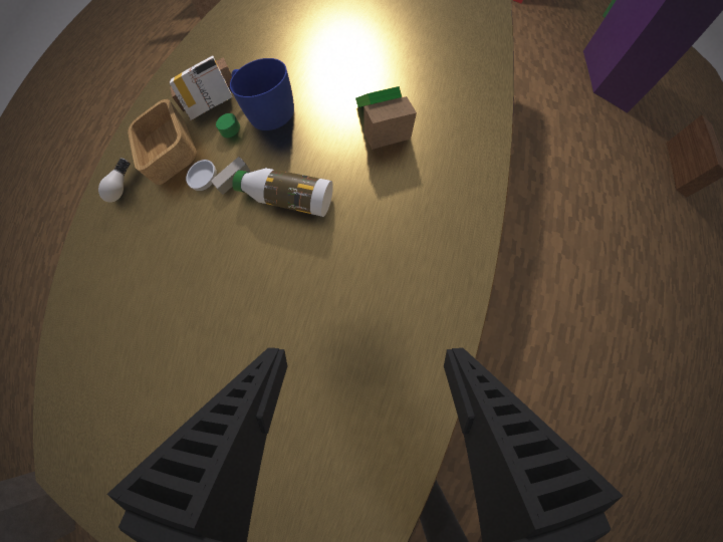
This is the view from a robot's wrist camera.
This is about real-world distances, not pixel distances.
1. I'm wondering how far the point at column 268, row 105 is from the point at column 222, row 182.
129 mm
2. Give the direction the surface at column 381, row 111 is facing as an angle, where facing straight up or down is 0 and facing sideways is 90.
0 degrees
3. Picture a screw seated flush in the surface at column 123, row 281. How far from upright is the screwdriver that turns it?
0 degrees
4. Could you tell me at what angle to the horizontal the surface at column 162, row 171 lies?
90 degrees
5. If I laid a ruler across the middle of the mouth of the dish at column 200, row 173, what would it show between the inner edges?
47 mm
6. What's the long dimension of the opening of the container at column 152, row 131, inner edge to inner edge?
121 mm
